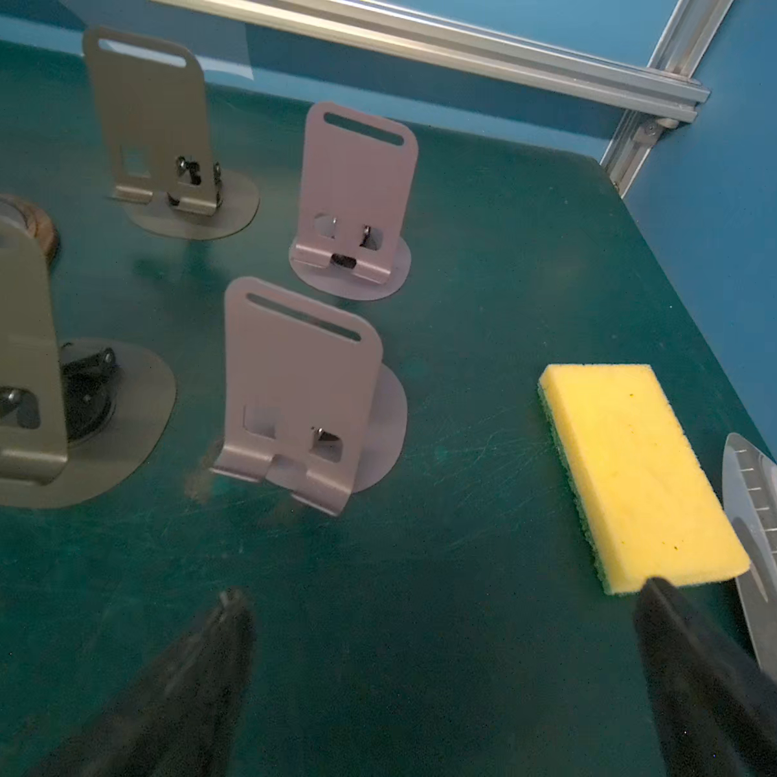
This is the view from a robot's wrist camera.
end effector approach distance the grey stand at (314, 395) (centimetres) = 8.1
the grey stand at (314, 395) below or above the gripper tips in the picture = above
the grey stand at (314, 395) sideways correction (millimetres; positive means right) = -45
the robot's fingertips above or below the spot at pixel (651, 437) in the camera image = below
